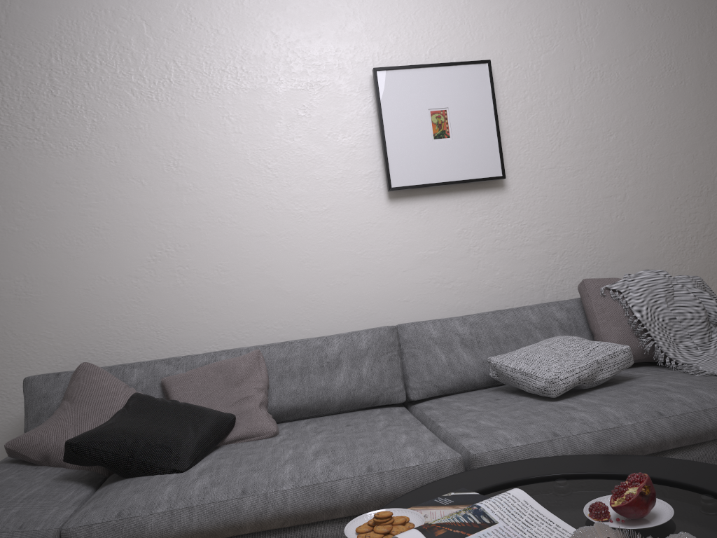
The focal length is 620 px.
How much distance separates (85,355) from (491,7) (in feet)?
8.17

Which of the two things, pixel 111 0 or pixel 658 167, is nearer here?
pixel 111 0

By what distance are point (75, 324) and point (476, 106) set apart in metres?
2.06

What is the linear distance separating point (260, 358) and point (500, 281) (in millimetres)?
1241

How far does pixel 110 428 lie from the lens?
1965mm

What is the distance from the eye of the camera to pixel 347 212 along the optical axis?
9.52 ft

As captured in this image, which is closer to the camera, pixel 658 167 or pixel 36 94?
pixel 36 94

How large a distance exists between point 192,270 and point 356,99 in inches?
43.2

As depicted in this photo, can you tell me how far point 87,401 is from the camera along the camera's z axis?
2.22m

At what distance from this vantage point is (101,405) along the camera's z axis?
221cm

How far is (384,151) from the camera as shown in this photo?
287 centimetres

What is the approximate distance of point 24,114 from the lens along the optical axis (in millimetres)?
2669

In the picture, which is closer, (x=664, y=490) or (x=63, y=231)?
(x=664, y=490)

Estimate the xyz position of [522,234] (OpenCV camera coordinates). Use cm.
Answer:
(69, -17, 305)

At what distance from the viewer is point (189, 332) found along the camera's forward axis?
2.77 metres

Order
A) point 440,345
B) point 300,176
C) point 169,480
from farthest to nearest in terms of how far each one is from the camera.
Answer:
point 300,176 > point 440,345 > point 169,480

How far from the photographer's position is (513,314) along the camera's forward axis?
2723 millimetres

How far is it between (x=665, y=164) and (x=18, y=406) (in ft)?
10.7

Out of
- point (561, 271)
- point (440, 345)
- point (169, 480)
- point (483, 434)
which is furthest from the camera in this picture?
point (561, 271)

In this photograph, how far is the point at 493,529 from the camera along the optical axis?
3.85 feet

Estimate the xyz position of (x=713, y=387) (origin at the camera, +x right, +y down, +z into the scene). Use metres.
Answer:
(1.10, 0.39, 2.07)

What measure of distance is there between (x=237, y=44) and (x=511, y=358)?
1.85 m

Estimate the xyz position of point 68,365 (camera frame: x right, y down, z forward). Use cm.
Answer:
(-136, 41, 268)
